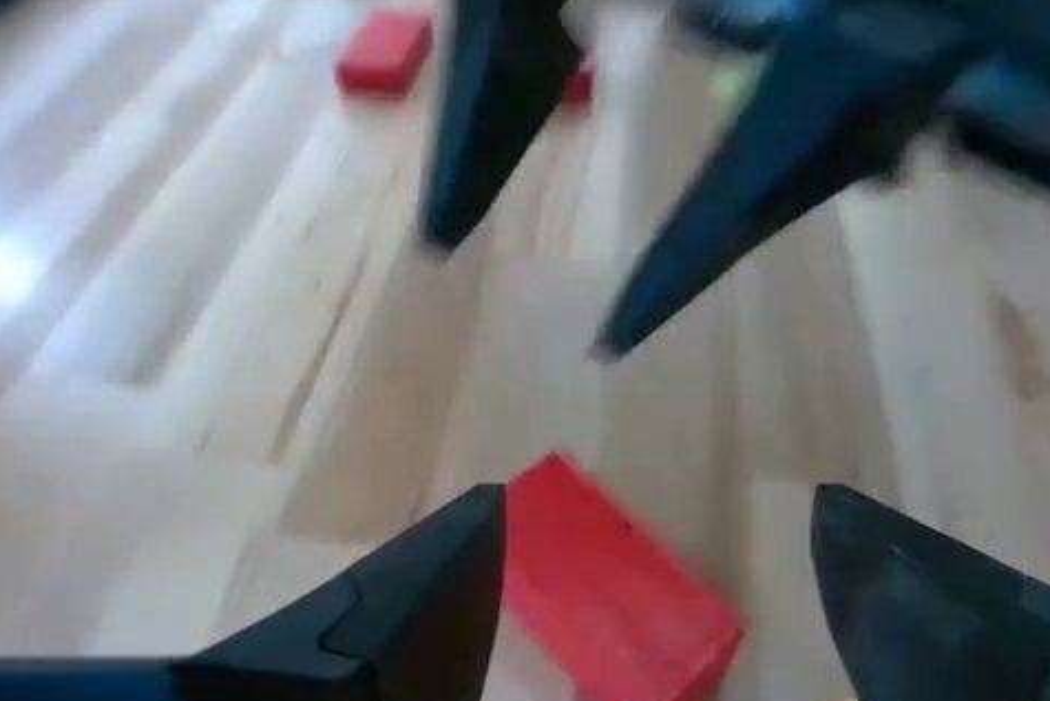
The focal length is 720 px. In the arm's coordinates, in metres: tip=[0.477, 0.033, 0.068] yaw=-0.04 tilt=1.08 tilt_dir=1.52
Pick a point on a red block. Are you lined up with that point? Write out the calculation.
Red block: pixel (633, 629)
Where the gripper would land if it went straight down: (650, 635)
Error right in the image ~ -0.003 m
Error up in the image ~ 0.002 m
Image right, in the arm's axes = (cos(yaw), sin(yaw)) = (cos(-0.04), sin(-0.04)) = (0.999, -0.040)
Image up, in the arm's axes = (-sin(yaw), cos(yaw)) = (0.040, 0.999)
Move = error right * image right + error up * image up = -0.003 * (0.999, -0.040) + 0.002 * (0.040, 0.999) = (-0.003, 0.002) m
Goal = tip + move = (0.477, 0.033) + (-0.003, 0.002) = (0.474, 0.035) m
Distance to move = sqrt((-0.003)**2 + 0.002**2) = 0.004 m
Lined up (within 0.02 m)? 0.004 < 0.02, so yes
